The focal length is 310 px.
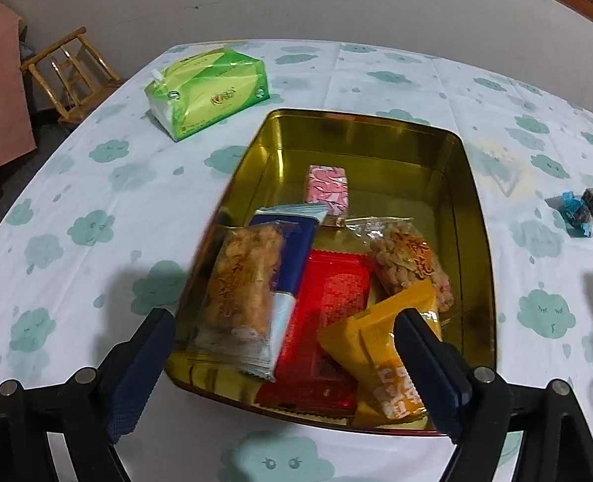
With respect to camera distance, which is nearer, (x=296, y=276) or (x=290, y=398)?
(x=290, y=398)

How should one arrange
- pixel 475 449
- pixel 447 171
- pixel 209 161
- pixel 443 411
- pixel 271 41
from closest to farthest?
pixel 475 449, pixel 443 411, pixel 447 171, pixel 209 161, pixel 271 41

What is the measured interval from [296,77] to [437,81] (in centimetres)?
22.0

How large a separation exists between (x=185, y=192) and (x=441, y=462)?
0.302 meters

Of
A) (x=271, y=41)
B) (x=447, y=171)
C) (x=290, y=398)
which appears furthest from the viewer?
(x=271, y=41)

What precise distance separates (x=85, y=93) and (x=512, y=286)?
182.8 cm

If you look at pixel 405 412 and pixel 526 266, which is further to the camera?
pixel 526 266

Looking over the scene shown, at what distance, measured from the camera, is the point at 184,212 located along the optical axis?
0.853 feet

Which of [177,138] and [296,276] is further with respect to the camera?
[177,138]

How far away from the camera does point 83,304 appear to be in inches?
8.22

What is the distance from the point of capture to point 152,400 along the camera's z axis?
0.169 m

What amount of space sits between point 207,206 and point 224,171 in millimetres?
45

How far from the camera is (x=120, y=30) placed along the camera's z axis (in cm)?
106.0

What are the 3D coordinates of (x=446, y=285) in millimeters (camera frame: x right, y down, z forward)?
(98, 30, 182)

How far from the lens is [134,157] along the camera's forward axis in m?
0.311

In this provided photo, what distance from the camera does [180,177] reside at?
0.939 ft

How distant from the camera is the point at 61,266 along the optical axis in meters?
0.230

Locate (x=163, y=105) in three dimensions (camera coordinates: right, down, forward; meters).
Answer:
(-0.148, -0.150, 0.294)

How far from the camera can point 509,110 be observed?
1.165 feet

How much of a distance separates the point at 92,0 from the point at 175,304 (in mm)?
1706

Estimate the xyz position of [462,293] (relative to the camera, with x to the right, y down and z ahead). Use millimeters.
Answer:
(123, 40, 201)

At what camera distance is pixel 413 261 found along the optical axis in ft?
0.623

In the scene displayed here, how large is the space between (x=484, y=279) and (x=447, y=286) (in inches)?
1.03
